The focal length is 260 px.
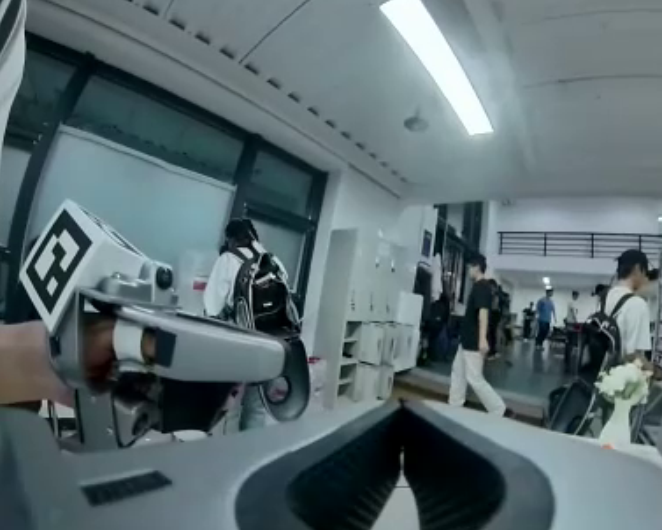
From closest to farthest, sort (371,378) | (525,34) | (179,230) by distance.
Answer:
(525,34)
(179,230)
(371,378)

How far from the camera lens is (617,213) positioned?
3.18m

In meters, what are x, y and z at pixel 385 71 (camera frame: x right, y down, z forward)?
(0.335, -1.490, 1.740)

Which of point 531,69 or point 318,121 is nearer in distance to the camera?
point 531,69

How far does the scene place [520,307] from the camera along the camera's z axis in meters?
4.33

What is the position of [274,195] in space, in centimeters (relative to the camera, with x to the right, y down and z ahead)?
(-61.6, -73.6, 287.7)

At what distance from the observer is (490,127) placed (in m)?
1.53

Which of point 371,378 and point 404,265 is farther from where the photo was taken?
point 404,265

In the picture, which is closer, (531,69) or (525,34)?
(525,34)

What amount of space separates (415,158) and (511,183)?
1.21m

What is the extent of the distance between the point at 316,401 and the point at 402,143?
9.288 ft

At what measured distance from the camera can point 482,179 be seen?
2813 millimetres

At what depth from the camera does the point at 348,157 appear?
9.393 feet

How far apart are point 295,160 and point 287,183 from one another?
0.904ft

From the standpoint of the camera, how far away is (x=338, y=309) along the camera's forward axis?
259.1cm

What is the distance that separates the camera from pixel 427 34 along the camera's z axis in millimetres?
1025

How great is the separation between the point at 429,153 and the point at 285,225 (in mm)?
1786

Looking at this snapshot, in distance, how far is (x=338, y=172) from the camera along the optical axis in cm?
300.3

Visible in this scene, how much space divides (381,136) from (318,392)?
2.70 m

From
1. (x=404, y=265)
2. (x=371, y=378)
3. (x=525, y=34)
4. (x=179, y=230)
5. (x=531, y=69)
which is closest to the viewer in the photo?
(x=525, y=34)

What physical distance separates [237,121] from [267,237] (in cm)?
115.6

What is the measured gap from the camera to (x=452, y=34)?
1240mm

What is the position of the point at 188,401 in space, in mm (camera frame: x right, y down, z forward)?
(-102, 91, 171)
